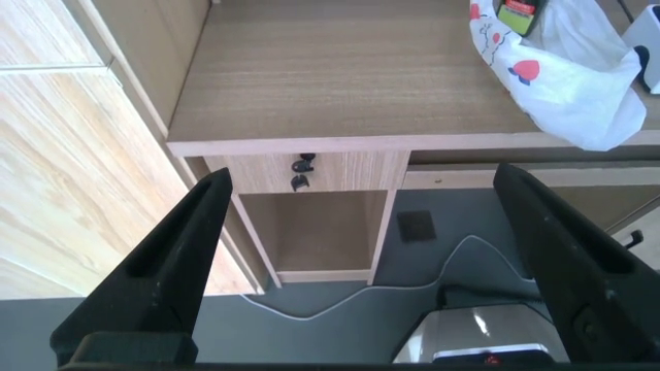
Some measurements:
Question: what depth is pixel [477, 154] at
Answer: Roughly 52.1 centimeters.

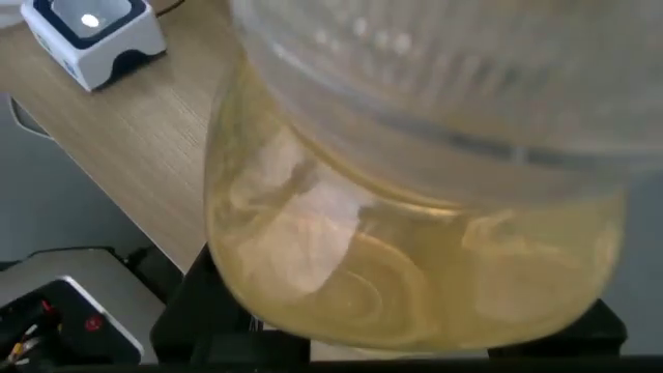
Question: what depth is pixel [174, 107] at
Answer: Roughly 41.8 centimeters.

